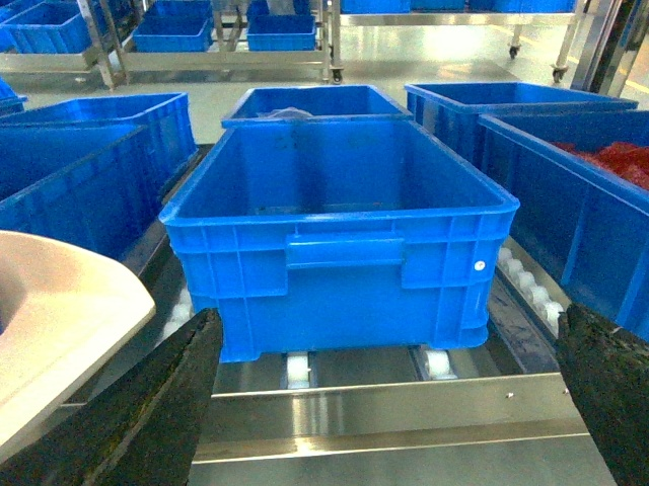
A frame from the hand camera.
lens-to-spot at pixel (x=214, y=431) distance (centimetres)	40
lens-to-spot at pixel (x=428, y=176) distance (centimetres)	62
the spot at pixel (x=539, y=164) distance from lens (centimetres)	60
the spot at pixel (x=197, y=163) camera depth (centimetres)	106
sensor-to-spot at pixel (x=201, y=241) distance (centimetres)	36
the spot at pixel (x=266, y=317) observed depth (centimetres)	40
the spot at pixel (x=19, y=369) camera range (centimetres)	26
